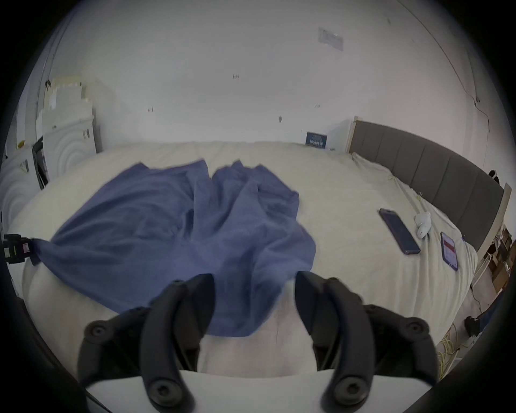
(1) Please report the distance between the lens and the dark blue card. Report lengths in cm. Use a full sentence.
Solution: Looking through the camera, the dark blue card is about 108.5 centimeters away.
